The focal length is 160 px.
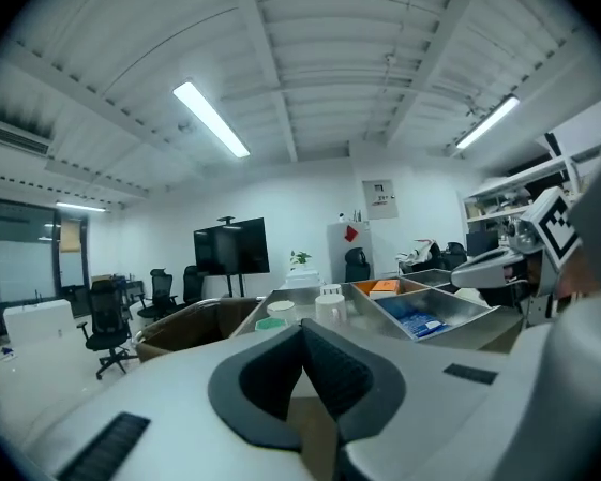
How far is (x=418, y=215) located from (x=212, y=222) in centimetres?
340.0

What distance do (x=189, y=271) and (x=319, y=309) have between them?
2935 millimetres

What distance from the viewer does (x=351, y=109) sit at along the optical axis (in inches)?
66.16

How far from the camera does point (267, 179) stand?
8.527 ft

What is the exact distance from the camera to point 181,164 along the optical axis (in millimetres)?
2025

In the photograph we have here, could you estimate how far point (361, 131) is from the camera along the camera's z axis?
2.108 meters

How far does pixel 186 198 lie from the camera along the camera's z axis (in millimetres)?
2751

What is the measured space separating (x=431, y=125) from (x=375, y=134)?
91.5 cm

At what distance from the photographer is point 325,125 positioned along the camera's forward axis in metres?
1.984

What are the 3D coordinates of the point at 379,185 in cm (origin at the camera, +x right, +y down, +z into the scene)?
(117.1, -81.1, 219.3)

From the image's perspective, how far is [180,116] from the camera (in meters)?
1.359

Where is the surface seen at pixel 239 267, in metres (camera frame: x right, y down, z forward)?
(-0.815, 0.358, 2.067)

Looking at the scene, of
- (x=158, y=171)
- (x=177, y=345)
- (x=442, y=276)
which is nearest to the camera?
(x=177, y=345)

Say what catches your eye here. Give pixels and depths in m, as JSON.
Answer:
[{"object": "cup", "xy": [269, 322], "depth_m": 0.326}]

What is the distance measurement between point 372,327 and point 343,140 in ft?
8.956

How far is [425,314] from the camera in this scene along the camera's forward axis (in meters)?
0.362

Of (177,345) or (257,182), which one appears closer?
(177,345)

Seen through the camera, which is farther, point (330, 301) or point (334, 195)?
point (334, 195)
